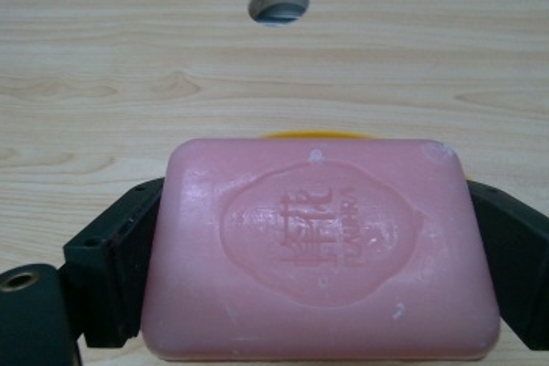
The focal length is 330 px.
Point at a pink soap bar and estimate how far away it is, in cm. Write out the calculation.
Pixel: (317, 256)
Endpoints: (153, 249), (482, 249)
Span in pixels = 482 − 153 = 329 px
Physical span ≈ 7.4 cm
Distance = focal length × physical span ÷ span in pixels = 330 × 7.4 ÷ 329 = 7.4 cm
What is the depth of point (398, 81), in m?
0.218
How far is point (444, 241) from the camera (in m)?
0.073
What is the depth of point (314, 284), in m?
0.068
